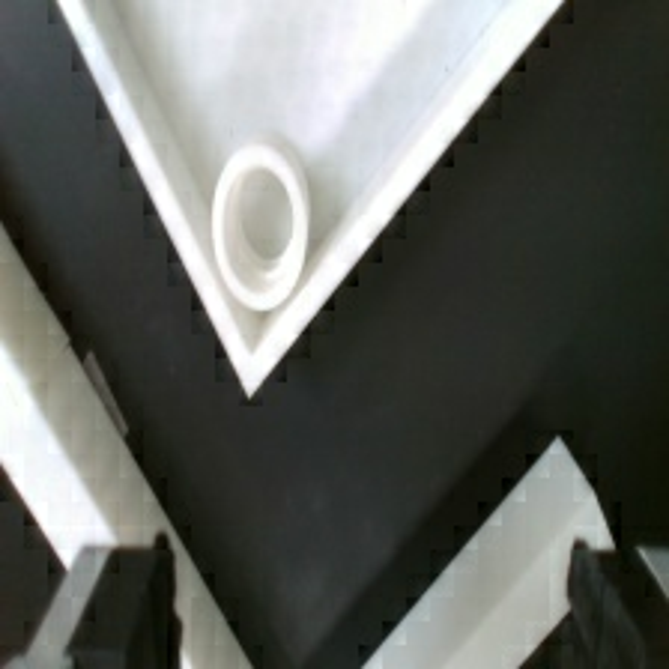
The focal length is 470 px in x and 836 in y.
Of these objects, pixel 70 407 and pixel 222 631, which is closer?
pixel 70 407

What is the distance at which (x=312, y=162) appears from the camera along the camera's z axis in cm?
18.8

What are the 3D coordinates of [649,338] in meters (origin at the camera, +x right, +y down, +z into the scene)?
(0.135, 0.002, 0.207)

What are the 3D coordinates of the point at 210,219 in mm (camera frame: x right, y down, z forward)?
(-51, -25, 188)

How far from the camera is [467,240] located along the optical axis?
196 mm

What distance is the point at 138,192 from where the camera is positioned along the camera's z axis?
0.613 ft

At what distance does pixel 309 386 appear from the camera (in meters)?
0.204

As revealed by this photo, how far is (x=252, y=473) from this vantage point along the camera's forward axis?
21.0cm

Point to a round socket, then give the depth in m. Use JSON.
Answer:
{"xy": [261, 225], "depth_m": 0.190}

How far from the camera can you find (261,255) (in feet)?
0.629

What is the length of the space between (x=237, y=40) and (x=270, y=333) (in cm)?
6.4

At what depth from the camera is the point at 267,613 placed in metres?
0.222

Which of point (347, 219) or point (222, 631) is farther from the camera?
point (222, 631)

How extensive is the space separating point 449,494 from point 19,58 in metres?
0.200

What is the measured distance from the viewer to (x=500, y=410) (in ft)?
0.686

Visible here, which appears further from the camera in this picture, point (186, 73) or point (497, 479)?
point (497, 479)

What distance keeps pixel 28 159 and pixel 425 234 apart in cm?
15.7
